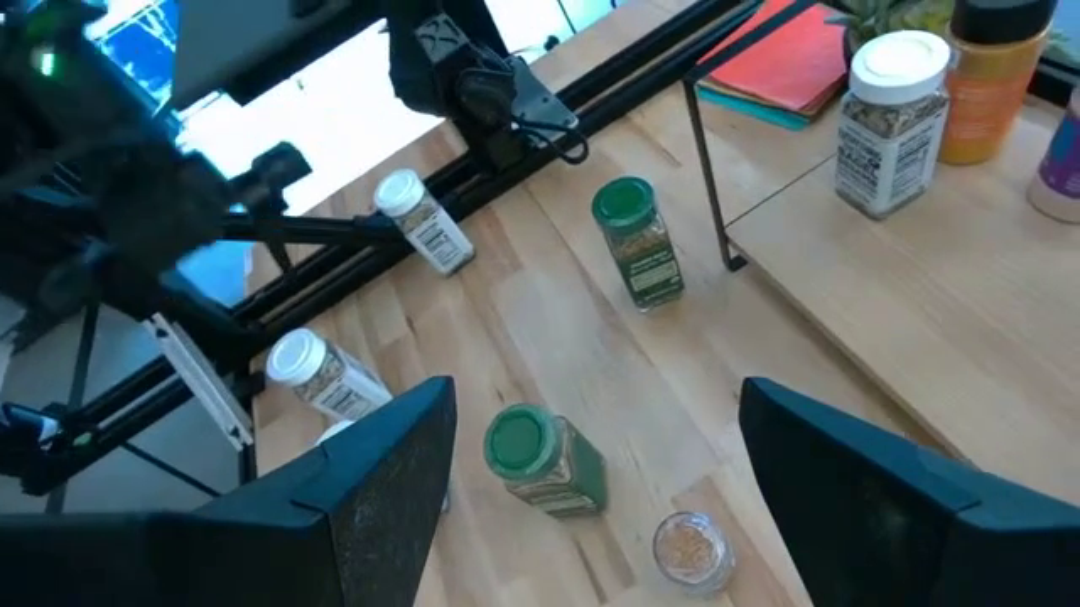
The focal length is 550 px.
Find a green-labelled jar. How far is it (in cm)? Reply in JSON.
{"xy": [545, 462], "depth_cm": 29.6}
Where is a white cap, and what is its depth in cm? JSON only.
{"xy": [901, 61], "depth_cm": 28.9}
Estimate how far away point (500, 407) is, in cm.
45.0
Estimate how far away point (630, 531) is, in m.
0.361
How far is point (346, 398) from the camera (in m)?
0.449
